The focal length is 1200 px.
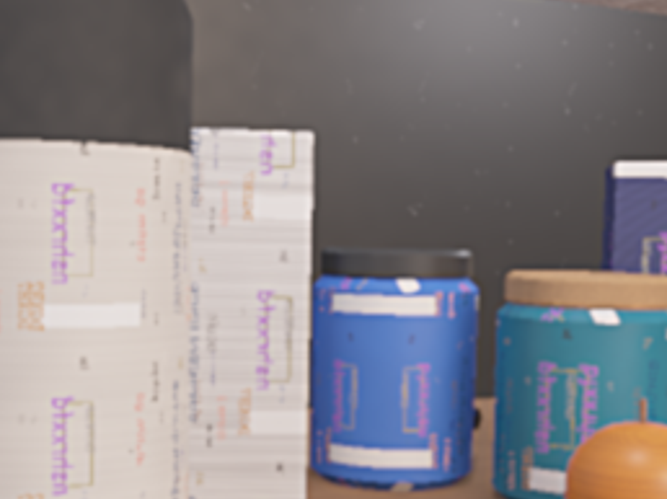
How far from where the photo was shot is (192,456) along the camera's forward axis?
50.7 centimetres

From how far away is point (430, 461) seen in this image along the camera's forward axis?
0.592m

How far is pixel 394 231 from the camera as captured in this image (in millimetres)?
1228

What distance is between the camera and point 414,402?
1.931 ft

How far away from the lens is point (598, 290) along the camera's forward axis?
1.778 feet

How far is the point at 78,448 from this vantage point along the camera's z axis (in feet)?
0.956

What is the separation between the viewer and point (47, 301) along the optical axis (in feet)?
0.947

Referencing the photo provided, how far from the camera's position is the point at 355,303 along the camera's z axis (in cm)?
59.3

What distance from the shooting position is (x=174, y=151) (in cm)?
31.1
